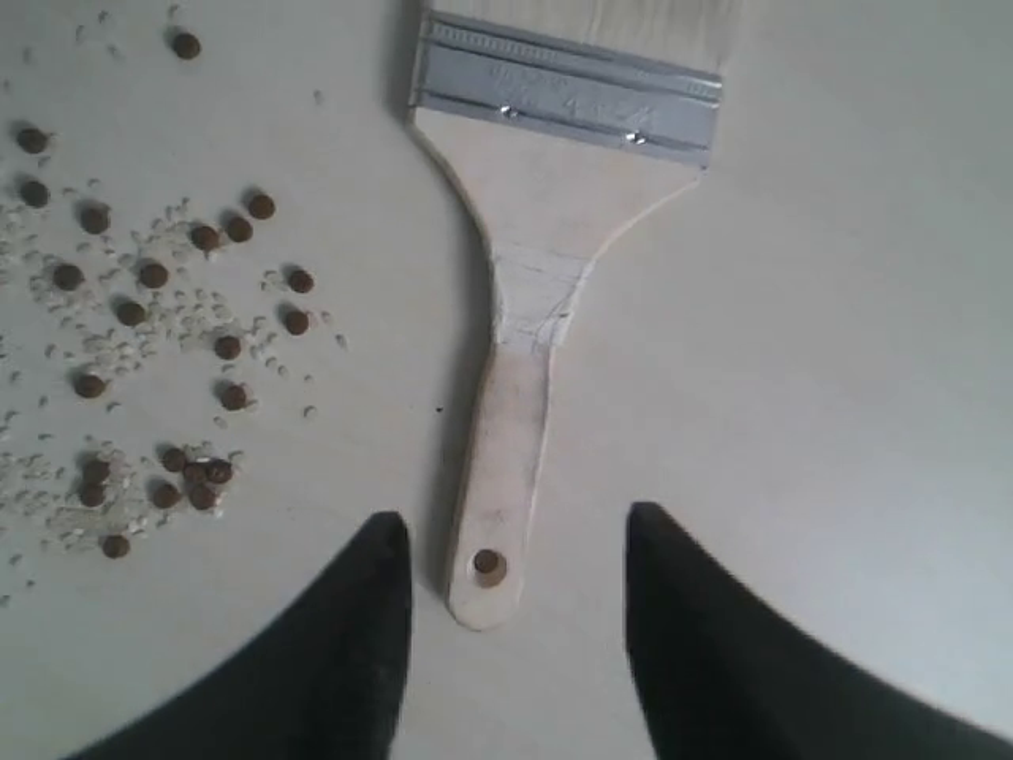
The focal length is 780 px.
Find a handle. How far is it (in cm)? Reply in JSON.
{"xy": [508, 436], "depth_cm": 26.4}
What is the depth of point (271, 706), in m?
0.070
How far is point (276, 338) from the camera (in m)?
0.252
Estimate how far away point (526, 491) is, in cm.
26.6
